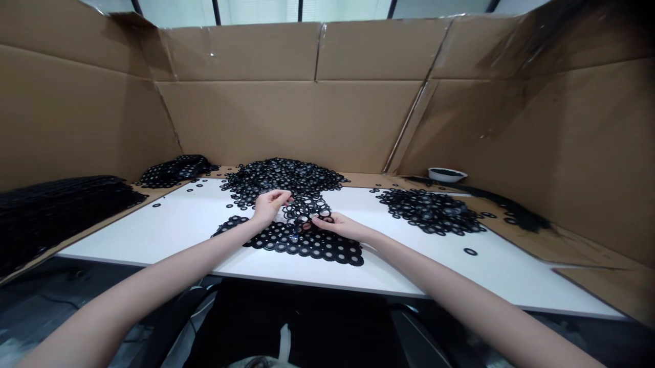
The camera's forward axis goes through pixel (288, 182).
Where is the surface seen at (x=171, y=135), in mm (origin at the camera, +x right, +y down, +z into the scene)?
(-517, -275, 706)

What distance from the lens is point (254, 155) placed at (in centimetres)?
74.3

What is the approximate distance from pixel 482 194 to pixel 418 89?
51.2cm

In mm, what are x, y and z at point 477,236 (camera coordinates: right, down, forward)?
(419, 158, 355)

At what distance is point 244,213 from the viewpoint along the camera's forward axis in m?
0.419

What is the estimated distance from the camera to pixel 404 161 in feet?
2.151

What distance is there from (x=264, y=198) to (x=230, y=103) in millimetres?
567

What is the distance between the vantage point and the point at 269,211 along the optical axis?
0.331 m

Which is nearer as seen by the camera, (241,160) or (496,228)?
(496,228)

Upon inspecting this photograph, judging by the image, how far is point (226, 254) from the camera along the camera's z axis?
0.280m

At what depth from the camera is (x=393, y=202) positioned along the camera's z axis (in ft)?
1.547

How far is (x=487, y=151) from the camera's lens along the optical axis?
0.553m

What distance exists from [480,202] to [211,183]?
880 mm

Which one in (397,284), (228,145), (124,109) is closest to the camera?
(397,284)

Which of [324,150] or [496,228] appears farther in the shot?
[324,150]

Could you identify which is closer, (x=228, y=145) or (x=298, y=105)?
(x=298, y=105)

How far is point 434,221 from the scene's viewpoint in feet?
1.249

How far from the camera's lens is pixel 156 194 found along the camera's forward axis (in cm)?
50.0

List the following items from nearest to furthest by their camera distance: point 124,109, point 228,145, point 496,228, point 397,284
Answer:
1. point 397,284
2. point 496,228
3. point 124,109
4. point 228,145

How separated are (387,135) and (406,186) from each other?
268 millimetres

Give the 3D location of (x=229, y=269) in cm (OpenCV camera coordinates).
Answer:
(-9.8, 19.0, 26.3)

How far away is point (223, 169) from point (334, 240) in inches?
24.13

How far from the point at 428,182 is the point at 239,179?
28.62 inches
